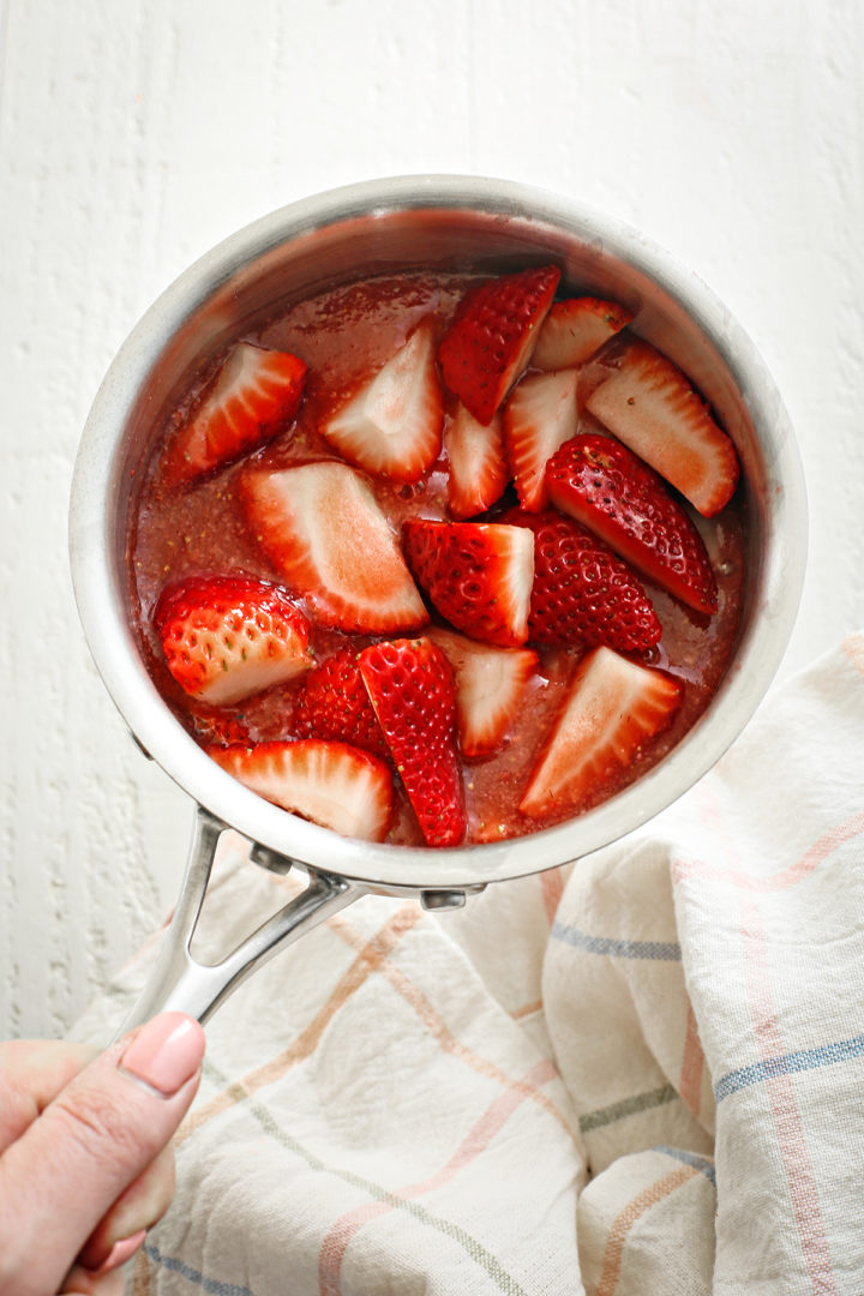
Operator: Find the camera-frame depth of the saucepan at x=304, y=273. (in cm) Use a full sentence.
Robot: The saucepan at x=304, y=273 has a depth from the camera of 40.2 cm.
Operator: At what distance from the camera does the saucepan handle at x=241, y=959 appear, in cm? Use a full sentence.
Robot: The depth of the saucepan handle at x=241, y=959 is 36.4 cm.
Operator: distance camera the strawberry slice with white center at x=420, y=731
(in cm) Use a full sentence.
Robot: In camera coordinates, the strawberry slice with white center at x=420, y=731 has a depth of 38.0 cm.
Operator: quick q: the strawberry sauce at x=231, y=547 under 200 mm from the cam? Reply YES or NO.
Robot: NO
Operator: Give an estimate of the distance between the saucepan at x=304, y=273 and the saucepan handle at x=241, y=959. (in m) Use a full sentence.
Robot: The direct distance between the saucepan at x=304, y=273 and the saucepan handle at x=241, y=959 works out to 0.157 m.
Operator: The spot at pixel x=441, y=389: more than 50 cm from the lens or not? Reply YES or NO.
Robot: NO
